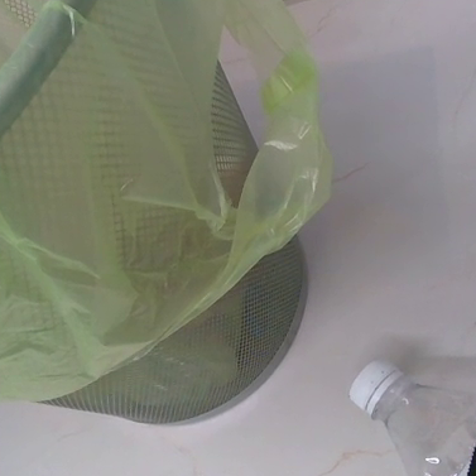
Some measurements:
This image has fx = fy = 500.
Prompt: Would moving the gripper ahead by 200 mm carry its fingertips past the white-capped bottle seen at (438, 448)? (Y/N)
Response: Y

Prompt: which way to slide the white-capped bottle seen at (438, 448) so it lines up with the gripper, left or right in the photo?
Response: left

